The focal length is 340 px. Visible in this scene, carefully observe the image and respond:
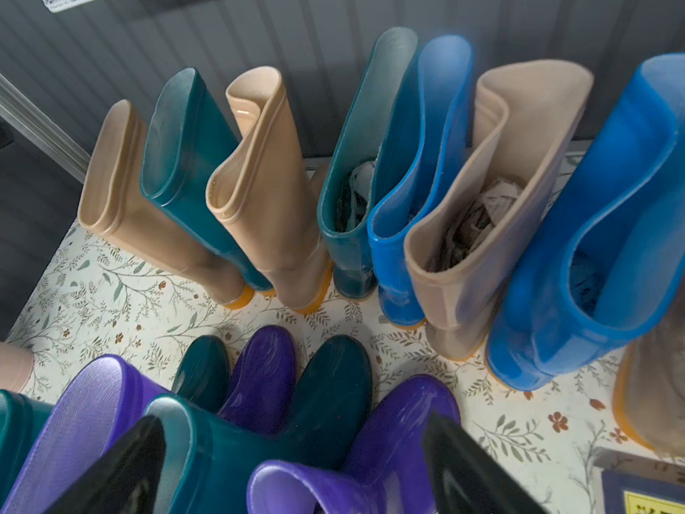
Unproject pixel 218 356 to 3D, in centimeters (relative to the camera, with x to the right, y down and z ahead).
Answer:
(-16.8, 12.3, 44.4)

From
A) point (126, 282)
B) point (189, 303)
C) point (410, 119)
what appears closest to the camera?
point (410, 119)

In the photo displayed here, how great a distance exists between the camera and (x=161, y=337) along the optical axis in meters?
0.516

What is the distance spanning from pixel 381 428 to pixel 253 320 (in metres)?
0.231

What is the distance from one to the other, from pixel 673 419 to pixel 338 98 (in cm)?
48.2

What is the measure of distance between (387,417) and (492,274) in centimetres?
20.0

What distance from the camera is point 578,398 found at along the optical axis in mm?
384

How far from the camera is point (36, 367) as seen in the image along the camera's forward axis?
544 mm

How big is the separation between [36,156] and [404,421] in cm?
88.3

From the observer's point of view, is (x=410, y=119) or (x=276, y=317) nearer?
(x=410, y=119)

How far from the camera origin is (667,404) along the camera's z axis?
29.7 cm

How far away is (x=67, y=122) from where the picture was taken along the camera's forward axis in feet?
2.150

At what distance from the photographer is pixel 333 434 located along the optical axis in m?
0.356

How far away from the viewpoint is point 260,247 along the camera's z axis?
0.306 m

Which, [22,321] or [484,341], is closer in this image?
[484,341]

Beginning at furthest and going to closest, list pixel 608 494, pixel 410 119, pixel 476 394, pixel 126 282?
pixel 126 282
pixel 476 394
pixel 608 494
pixel 410 119

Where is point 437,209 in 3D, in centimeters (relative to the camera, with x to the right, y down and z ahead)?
(5.1, -2.5, 19.8)

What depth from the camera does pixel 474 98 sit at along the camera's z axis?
249mm

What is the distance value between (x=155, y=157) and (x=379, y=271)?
0.220 metres

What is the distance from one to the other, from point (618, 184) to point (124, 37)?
62.3 centimetres

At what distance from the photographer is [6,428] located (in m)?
0.196

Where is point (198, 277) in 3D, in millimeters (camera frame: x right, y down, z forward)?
(-183, 23, 409)

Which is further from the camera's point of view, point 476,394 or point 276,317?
point 276,317
